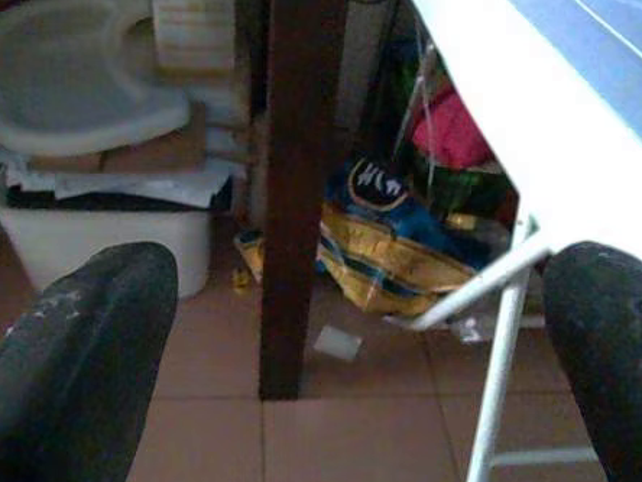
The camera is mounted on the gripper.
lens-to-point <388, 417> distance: 876 mm
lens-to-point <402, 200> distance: 875 mm
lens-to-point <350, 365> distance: 932 mm
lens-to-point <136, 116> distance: 879 mm
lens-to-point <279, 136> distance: 559 mm
